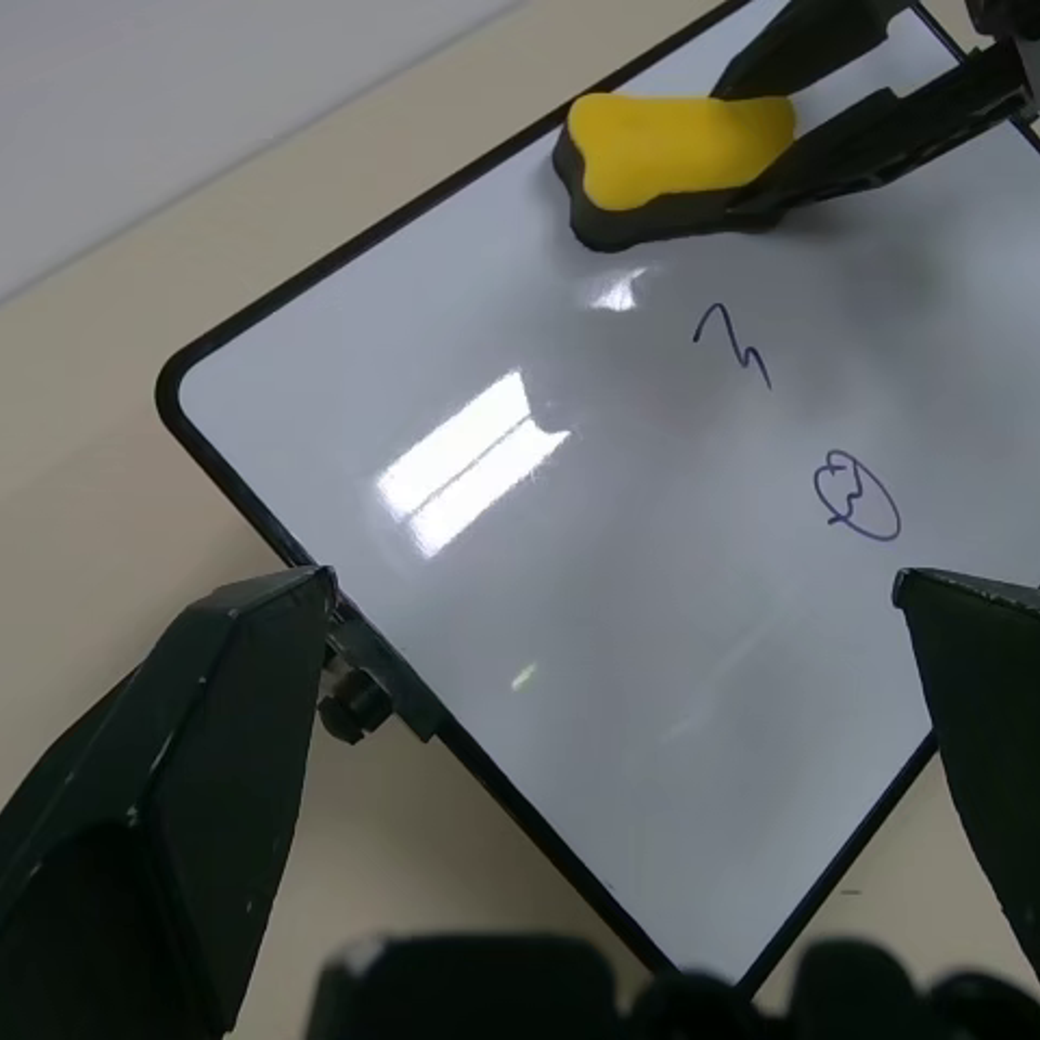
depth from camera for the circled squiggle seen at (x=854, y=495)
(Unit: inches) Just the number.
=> 9.2
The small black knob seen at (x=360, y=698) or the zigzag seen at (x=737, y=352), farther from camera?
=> zigzag
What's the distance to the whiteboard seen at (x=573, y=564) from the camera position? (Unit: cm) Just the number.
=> 20.7
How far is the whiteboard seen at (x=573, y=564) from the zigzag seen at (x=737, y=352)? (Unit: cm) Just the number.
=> 7.9
